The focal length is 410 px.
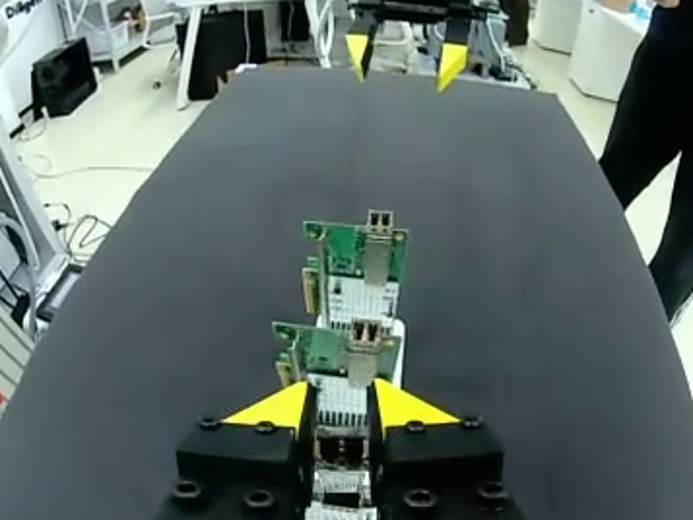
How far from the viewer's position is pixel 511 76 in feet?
7.950

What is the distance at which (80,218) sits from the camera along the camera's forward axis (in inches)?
66.05

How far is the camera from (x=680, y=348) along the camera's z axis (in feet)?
3.635

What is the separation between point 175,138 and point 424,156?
1.970 meters

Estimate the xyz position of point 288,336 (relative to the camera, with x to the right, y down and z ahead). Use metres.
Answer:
(-0.029, 0.039, 0.205)

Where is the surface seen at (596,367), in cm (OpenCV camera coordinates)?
(23.3, 10.4, 32.4)

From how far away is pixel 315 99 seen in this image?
0.685 meters

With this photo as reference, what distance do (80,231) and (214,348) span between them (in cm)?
168.8

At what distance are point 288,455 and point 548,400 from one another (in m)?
0.309

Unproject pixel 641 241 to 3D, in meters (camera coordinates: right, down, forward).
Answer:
(1.333, -0.065, 1.513)

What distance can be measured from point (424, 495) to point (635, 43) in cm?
337.8

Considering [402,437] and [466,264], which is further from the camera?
[466,264]

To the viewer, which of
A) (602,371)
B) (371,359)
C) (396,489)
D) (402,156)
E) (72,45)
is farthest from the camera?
(72,45)

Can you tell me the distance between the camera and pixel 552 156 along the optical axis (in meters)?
0.562

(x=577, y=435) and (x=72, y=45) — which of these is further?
(x=72, y=45)

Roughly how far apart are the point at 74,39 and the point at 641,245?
13.587 feet

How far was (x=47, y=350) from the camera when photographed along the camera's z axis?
0.345m

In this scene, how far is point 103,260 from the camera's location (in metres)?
0.433

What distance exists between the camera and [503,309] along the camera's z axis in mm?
379

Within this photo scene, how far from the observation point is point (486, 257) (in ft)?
1.402

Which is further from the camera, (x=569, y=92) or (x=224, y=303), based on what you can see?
(x=569, y=92)

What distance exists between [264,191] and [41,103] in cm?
318.1

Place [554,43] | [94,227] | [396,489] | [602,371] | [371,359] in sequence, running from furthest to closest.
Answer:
[554,43], [94,227], [602,371], [371,359], [396,489]
